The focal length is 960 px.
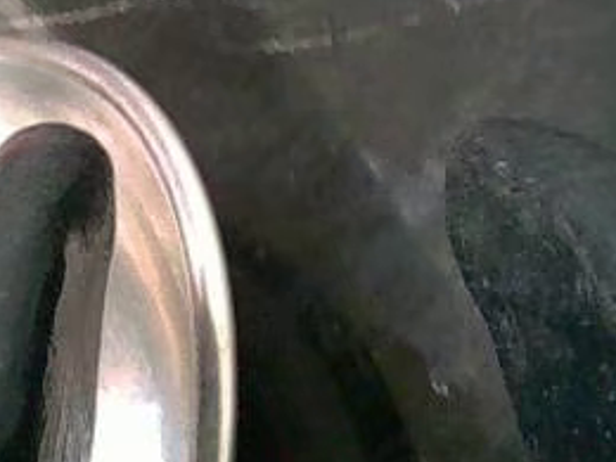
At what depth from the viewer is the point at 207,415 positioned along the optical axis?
0.363 ft

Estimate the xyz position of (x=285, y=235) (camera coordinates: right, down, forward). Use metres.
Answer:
(-0.004, 0.000, 0.165)

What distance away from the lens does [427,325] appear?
14.5cm

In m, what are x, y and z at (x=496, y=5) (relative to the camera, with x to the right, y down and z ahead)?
(0.034, -0.041, 0.173)

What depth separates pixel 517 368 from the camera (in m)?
0.094

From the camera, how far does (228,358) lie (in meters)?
0.115

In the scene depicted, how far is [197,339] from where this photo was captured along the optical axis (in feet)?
0.398

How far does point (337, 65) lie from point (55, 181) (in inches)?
4.22

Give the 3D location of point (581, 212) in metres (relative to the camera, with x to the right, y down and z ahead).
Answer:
(0.021, -0.002, 0.078)

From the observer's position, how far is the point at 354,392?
0.145 m

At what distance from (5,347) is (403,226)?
3.92 inches

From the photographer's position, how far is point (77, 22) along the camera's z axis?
0.234 meters

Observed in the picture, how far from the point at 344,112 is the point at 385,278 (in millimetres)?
37

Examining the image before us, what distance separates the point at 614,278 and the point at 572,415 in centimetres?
1.5

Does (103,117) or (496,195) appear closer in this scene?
(496,195)

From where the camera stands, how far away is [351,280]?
15.5cm

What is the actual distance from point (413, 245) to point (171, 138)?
1.63 inches

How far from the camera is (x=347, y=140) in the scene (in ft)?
0.563
